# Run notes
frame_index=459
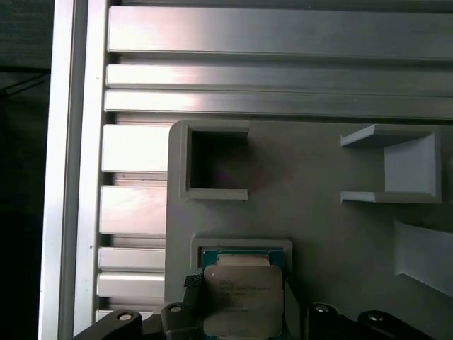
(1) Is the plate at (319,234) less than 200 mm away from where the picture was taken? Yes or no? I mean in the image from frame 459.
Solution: Yes.
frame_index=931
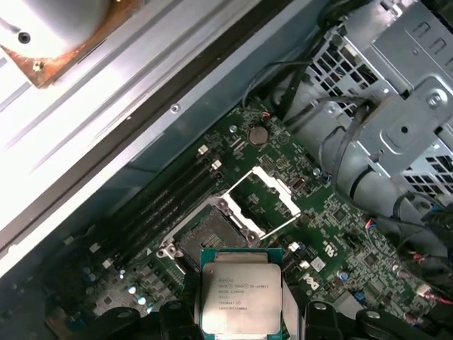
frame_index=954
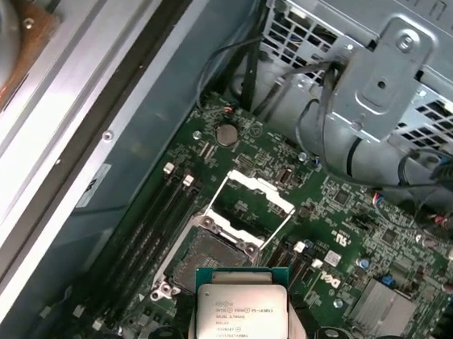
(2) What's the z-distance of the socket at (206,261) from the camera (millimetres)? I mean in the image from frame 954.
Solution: 291 mm.
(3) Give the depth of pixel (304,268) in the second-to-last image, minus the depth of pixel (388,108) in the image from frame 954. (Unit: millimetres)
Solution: 57 mm.
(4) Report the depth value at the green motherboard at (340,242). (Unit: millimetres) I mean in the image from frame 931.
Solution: 302 mm.
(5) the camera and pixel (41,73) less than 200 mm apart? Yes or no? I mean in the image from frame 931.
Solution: No.
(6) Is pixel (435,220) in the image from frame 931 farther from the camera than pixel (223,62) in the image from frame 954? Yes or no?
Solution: No.
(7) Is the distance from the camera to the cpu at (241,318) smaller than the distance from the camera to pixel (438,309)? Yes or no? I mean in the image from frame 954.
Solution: Yes.
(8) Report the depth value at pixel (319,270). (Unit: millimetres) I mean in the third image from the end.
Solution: 171 mm.
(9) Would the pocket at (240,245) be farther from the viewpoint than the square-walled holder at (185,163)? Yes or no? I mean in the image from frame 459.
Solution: Yes.
